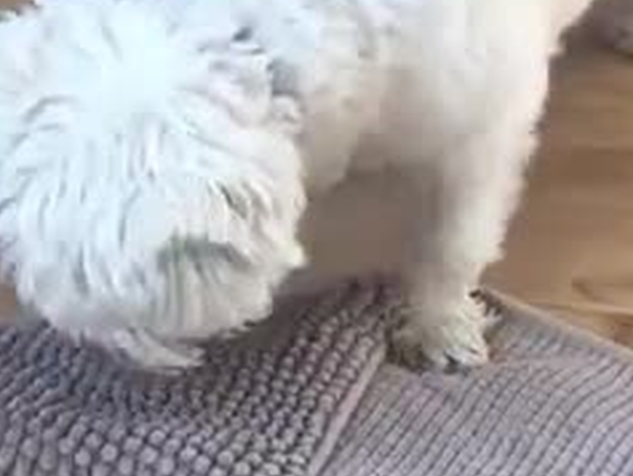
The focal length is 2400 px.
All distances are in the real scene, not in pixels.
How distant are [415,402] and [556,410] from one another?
4.1 inches

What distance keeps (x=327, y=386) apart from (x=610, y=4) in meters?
0.51

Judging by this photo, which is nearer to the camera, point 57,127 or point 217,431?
point 57,127

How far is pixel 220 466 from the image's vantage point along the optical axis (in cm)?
167

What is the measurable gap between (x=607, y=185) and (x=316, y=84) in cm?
51

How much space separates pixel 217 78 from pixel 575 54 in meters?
0.70

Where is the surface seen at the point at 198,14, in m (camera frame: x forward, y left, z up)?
(1.49, 0.07, 0.14)

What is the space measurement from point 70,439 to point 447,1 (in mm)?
404

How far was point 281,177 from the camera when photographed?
1.46 meters

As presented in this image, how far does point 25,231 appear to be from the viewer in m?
1.45

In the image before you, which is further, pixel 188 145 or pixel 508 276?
pixel 508 276

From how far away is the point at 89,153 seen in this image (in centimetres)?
142

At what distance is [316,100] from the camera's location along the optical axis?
60.1 inches

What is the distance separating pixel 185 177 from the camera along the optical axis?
1402 millimetres

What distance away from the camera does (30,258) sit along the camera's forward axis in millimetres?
1464

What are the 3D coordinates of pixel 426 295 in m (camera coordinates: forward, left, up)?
(1.78, -0.08, -0.04)

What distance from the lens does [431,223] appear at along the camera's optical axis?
1747 mm

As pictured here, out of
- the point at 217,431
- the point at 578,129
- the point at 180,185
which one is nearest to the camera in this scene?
the point at 180,185

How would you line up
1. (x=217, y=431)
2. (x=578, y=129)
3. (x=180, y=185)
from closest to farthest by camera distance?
(x=180, y=185) < (x=217, y=431) < (x=578, y=129)

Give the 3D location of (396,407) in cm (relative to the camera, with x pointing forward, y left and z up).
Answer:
(176, -6, -12)

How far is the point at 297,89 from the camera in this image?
1.51m

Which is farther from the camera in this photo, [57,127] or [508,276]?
[508,276]

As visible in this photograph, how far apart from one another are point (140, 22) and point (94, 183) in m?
0.11
